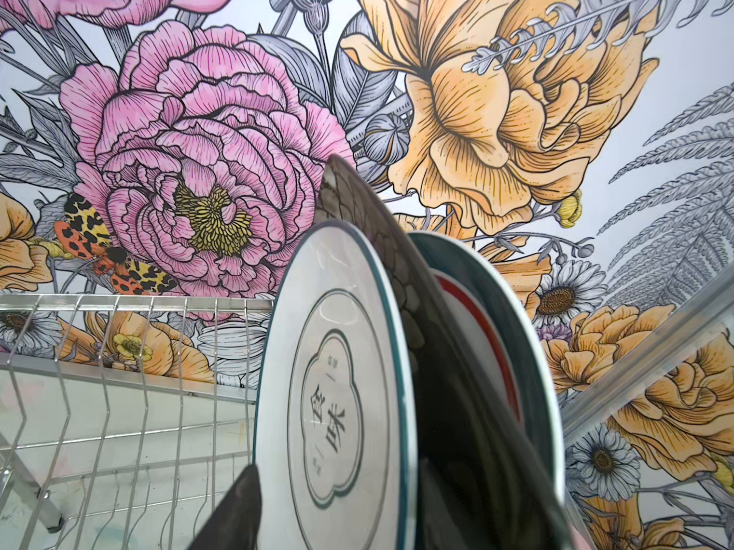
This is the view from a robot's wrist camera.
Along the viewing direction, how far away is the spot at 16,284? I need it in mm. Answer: 422 mm
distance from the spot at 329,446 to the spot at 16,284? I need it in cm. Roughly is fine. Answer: 57 cm
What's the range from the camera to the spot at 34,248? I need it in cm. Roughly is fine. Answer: 40 cm
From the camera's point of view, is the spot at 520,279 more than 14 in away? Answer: yes
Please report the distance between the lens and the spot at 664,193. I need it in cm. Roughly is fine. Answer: 44 cm
